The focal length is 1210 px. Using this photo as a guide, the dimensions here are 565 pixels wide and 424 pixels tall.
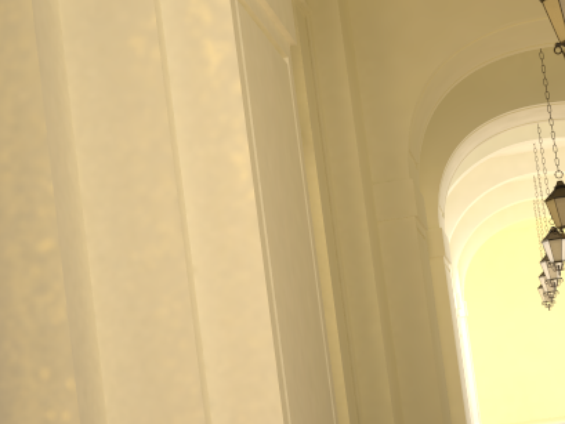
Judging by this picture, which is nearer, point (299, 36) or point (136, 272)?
point (136, 272)

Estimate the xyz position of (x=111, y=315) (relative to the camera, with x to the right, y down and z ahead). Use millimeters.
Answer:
(-697, 431, 5095)

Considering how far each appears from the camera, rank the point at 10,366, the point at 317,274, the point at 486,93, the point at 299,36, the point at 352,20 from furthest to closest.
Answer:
the point at 486,93 → the point at 352,20 → the point at 299,36 → the point at 317,274 → the point at 10,366

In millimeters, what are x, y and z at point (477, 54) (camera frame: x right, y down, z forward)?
(2321, -1875, 14405)

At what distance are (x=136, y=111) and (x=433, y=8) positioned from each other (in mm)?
9144

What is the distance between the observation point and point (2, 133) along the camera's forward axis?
497 cm

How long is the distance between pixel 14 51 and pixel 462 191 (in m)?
22.7

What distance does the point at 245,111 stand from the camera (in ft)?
17.1

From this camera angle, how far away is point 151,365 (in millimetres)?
5031

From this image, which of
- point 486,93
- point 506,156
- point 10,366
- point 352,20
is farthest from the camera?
point 506,156

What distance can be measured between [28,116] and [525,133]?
1908cm

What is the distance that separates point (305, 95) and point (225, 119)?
700 cm

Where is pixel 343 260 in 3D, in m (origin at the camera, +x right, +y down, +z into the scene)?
(0.64, 0.51, 12.64)

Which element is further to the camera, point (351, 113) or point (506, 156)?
point (506, 156)

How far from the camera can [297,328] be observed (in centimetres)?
562

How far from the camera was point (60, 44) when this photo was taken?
525 centimetres

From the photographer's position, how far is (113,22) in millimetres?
5260

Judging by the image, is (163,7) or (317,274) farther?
(317,274)

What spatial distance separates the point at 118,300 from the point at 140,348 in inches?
8.7

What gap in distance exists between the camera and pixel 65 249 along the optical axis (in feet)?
16.1

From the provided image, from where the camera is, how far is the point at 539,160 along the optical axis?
26.8m

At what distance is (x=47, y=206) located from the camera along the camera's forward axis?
4.89 metres

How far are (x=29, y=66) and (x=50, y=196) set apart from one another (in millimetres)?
523
